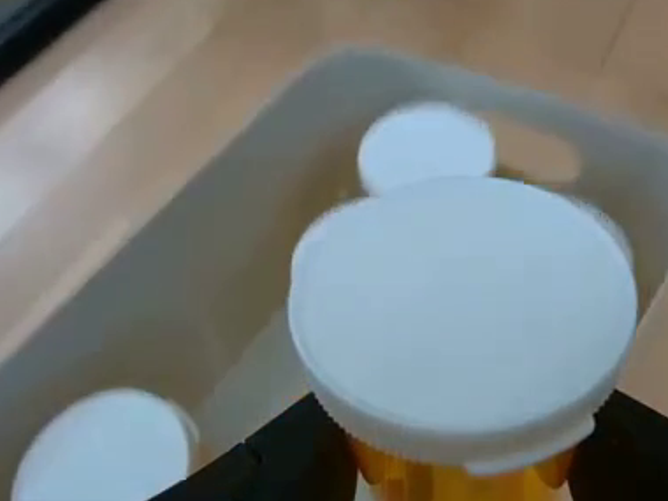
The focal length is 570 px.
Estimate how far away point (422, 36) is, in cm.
33.9
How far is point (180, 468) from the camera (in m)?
0.145
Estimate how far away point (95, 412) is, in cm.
15.6
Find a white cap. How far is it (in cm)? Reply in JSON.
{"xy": [463, 292], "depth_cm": 7.5}
